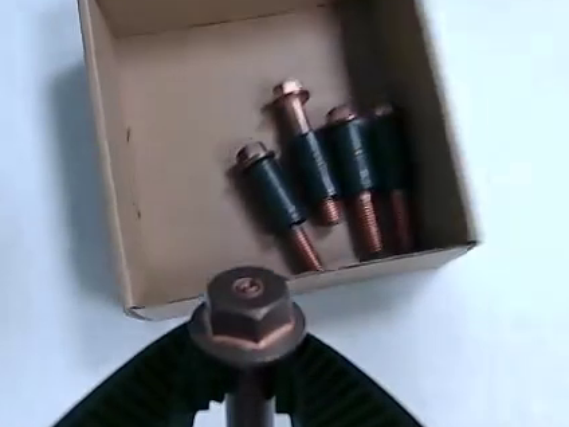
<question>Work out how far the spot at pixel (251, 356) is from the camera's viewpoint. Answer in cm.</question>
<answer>11.7 cm.</answer>
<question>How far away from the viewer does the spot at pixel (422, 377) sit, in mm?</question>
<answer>292 mm.</answer>
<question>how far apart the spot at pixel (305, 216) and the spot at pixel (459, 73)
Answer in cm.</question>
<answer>12.1 cm.</answer>
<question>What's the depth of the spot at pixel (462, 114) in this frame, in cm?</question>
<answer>33.1 cm.</answer>
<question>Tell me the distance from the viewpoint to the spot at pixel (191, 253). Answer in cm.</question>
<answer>30.2 cm.</answer>
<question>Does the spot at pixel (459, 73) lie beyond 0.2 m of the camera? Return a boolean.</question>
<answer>True</answer>
